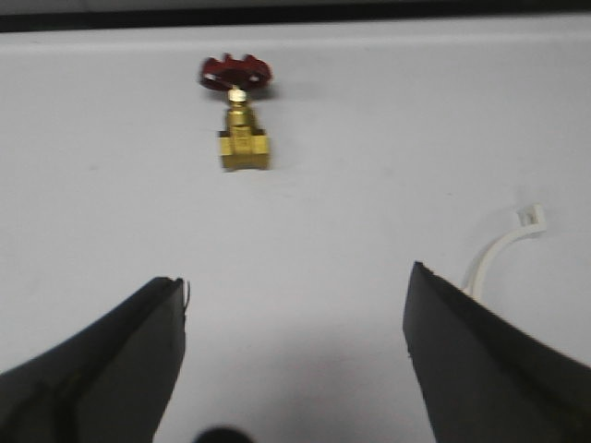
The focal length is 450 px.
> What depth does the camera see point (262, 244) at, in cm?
Looks like 31.6 cm.
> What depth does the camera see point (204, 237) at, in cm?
Looks like 31.5 cm.
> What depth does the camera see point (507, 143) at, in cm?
Looks like 35.6 cm.
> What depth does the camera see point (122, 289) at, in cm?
Looks like 30.0 cm.
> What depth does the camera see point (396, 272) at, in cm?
Looks like 31.6 cm.
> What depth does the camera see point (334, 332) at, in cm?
Looks like 30.0 cm.
